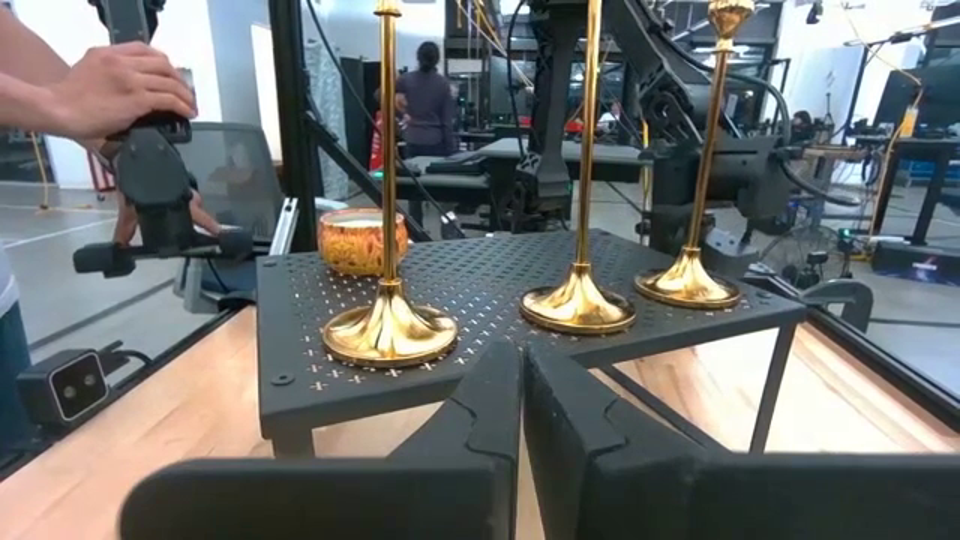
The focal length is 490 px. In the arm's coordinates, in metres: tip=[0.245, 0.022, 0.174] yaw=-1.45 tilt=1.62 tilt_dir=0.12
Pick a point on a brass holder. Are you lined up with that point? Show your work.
Brass holder: at (387, 335)
Spot straight below the gripper: below the image
Error right in the image ≈ -0.050 m
Error up in the image ≈ 0.109 m
Image right, in the arm's axes = (cos(yaw), sin(yaw)) = (cos(-1.45), sin(-1.45)) = (0.121, -0.993)
Image up, in the arm's axes = (-sin(yaw), cos(yaw)) = (0.993, 0.121)
Move = error right × image right + error up × image up = -0.050 × (0.121, -0.993) + 0.109 × (0.993, 0.121) = (0.102, 0.063) m
New position = tip + move = (0.245, 0.022) + (0.102, 0.063) = (0.347, 0.085) m
Length of the move = √(0.102² + 0.063²) = 0.120 m
Lined up (within 0.02 m)? 0.120 ≥ 0.02, so no
